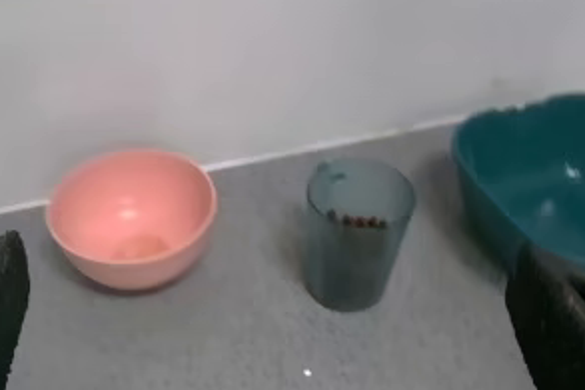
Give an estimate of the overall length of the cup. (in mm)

128

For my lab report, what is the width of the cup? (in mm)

75

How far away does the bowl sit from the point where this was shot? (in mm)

627

